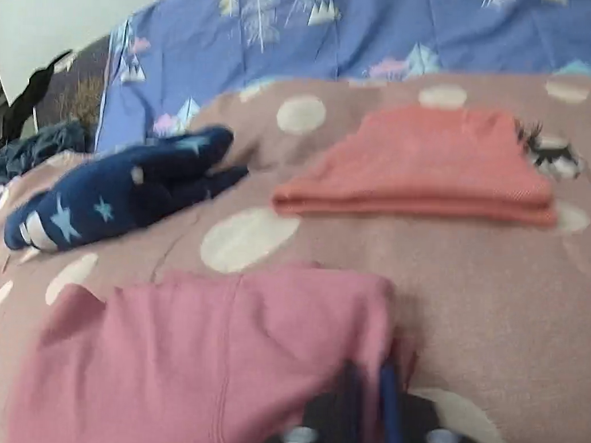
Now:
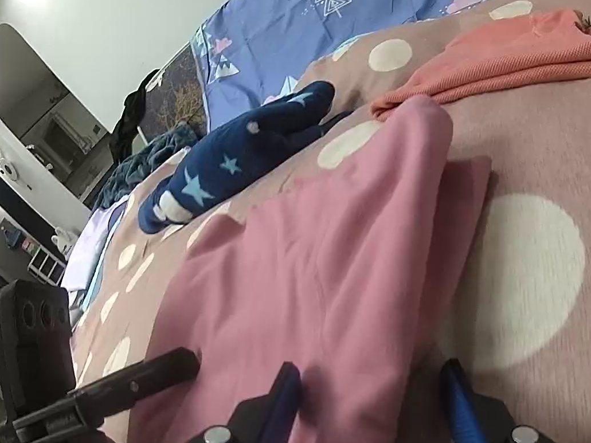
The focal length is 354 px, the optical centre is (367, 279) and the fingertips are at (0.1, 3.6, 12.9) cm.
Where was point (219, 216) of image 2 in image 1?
[78, 286]
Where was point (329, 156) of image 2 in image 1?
[215, 249]
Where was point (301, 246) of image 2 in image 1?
[178, 387]
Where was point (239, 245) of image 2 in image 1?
[98, 342]
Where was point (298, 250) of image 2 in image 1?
[175, 391]
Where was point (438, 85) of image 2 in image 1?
[355, 193]
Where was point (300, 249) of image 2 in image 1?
[176, 390]
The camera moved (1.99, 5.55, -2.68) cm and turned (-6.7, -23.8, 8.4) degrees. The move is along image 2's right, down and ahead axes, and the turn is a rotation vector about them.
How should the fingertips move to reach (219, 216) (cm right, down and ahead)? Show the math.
Match in image 1: (78, 286)
Lens distortion: too large to triangulate
Estimated depth ≈ 26.5 cm
Right of the camera ≈ -12.0 cm
Down from the camera ≈ -5.1 cm
Offset = (right, down, depth) - fingertips = (-12.0, -5.1, 26.5) - (0.1, 3.6, 12.9) = (-12.1, -8.7, 13.6) cm
If I closed now, would that point be between the fingertips? no
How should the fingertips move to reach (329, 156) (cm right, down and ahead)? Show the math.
Match in image 1: (215, 249)
Lens distortion: too large to triangulate
Estimated depth ≈ 25.8 cm
Right of the camera ≈ -2.9 cm
Down from the camera ≈ -9.4 cm
Offset = (right, down, depth) - fingertips = (-2.9, -9.4, 25.8) - (0.1, 3.6, 12.9) = (-3.0, -13.0, 12.9) cm
If I closed now, would that point be between the fingertips? no
